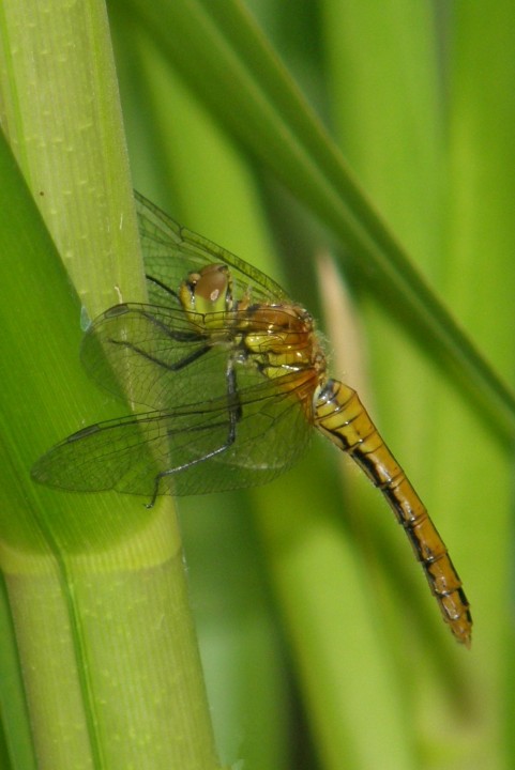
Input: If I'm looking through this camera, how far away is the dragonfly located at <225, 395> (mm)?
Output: 98 mm
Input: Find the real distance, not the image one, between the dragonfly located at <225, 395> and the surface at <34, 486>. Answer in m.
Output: 0.034 m
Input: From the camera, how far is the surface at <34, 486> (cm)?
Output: 6.5 cm
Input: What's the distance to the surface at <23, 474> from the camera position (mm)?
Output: 64 mm
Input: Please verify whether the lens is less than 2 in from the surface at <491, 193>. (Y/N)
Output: N
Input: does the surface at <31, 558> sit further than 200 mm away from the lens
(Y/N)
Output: N
